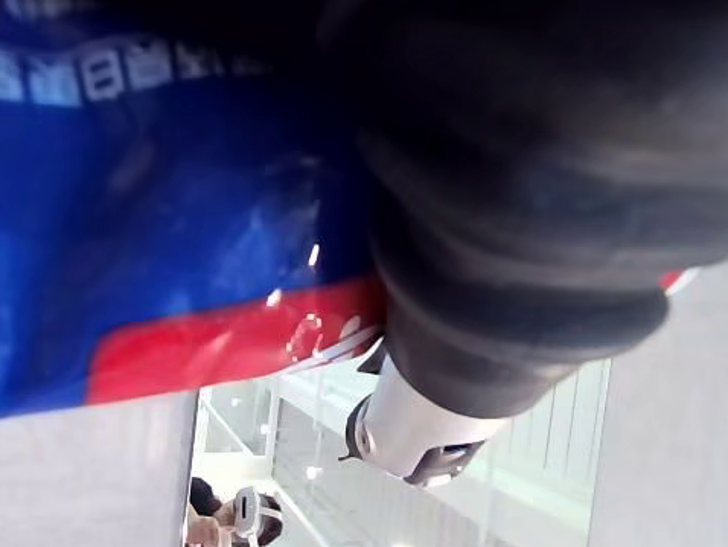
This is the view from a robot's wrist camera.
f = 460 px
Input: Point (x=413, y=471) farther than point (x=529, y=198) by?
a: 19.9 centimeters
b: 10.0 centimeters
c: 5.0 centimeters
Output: b
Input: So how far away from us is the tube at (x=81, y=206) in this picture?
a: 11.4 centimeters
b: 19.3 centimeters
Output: a
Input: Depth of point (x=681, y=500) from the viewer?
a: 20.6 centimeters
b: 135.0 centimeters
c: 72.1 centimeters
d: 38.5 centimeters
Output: c
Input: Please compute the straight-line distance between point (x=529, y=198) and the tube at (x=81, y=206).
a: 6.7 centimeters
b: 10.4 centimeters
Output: b
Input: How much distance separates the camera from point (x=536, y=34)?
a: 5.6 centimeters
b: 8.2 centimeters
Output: b
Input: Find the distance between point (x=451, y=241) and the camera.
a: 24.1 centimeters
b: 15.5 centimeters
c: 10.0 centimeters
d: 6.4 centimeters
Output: c
